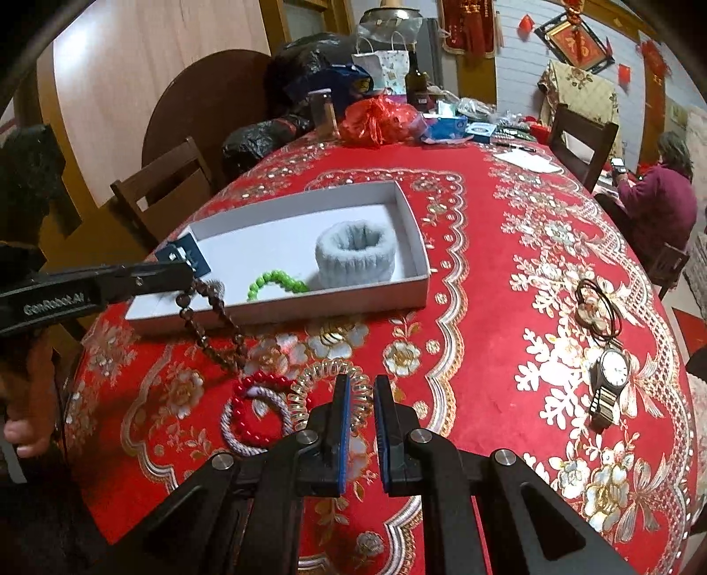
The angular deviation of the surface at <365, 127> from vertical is 42°.
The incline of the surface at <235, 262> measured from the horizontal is 1°.
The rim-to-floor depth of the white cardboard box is 3.1 cm.
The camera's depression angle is 42°.
